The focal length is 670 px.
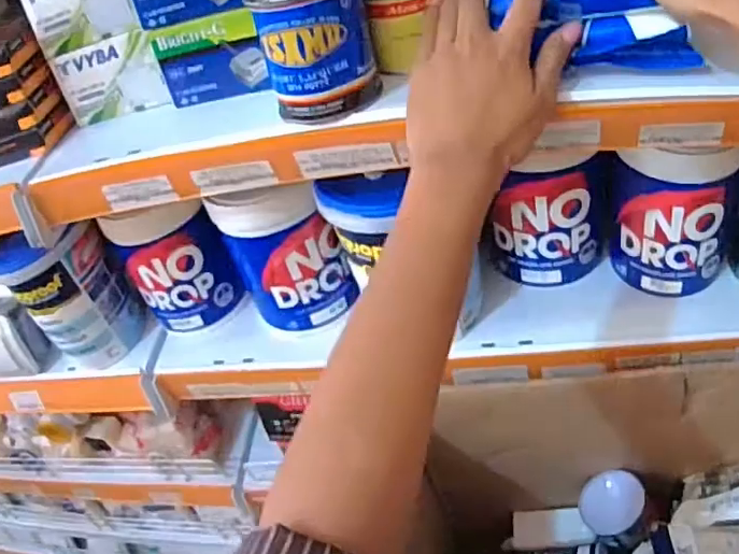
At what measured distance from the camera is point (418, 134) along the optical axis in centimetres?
34.2

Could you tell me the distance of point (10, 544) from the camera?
1.245 metres

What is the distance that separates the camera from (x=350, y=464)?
229 mm

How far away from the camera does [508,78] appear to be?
13.00 inches

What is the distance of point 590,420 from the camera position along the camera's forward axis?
519 millimetres

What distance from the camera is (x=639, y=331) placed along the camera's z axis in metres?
0.501

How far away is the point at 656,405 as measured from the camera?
49.7 cm

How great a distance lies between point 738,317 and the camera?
1.607ft

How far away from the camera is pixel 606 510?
0.563 metres

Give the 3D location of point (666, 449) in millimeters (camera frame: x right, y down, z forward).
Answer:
(266, 156, 545)
